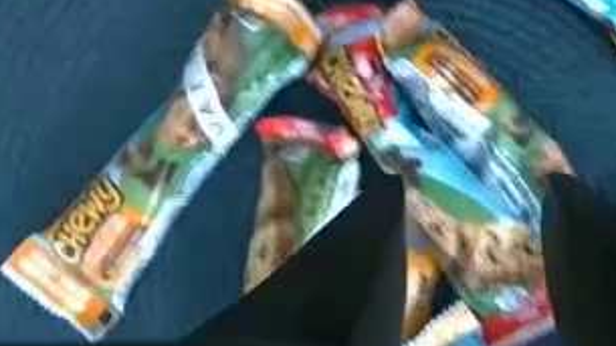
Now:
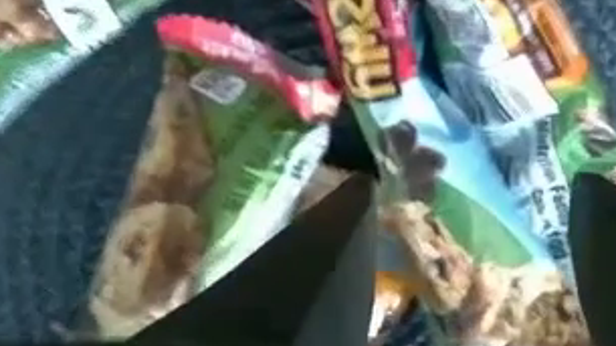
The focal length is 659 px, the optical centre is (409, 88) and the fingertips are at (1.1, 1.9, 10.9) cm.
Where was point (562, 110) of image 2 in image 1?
[493, 123]
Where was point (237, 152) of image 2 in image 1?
[307, 184]
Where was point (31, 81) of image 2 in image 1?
[196, 171]
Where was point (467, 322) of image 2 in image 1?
[463, 263]
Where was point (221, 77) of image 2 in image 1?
[294, 147]
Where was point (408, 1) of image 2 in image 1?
[383, 79]
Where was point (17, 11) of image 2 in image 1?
[186, 130]
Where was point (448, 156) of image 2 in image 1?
[423, 159]
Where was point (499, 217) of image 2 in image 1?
[467, 192]
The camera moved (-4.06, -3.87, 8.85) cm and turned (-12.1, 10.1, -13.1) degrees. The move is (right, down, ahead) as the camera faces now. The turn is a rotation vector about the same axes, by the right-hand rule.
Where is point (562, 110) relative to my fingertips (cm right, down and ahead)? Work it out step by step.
Match in image 1: (493, 123)
Lens distortion: small
Without the rotation = (493, 123) rotated by (12.1, -10.1, 13.1) degrees = (383, -11)
Parallax in x = 383 - 562 = -179 px
Pixels from centre = 383 - 409 = -26 px
Depth = (focal length * move right - pixels from centre * move ahead) / parallax = (659 * (-4.06) - (-26) * 8.85) / (-179) = (-2675.54 - (-230.1)) / (-179) = -2445.44 / (-179) = 13.7 cm
Right of the camera = (x - centre x) * depth / focal length = (562 - 409) * 13.7 / 659 = 3.2 cm
Down from the camera = (y - centre y) * depth / focal length = (110 - 88) * 13.7 / 659 = 0.5 cm
Offset = (right, down, depth) - fingertips = (3.2, 0.5, 13.7) - (1.1, 1.9, 10.9) = (2.1, -1.4, 2.8) cm
Between the fingers? no
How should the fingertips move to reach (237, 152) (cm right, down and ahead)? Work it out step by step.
Match in image 1: (307, 184)
Lens distortion: small
Without the rotation = (307, 184) rotated by (12.1, -10.1, 13.1) degrees = (181, 6)
Parallax in y = 6 - 152 = -146 px
Pixels from centre = 6 - 88 = -82 px
Depth = (focal length * move down - pixels from centre * move ahead) / parallax = (659 * (-3.87) - (-82) * 8.85) / (-146) = (-2550.33 - (-725.7)) / (-146) = -1824.63 / (-146) = 12.5 cm
Right of the camera = (x - centre x) * depth / focal length = (237 - 409) * 12.5 / 659 = -3.3 cm
Down from the camera = (y - centre y) * depth / focal length = (152 - 88) * 12.5 / 659 = 1.2 cm
Offset = (right, down, depth) - fingertips = (-3.3, 1.2, 12.5) - (1.1, 1.9, 10.9) = (-4.4, -0.7, 1.6) cm
Between the fingers? no
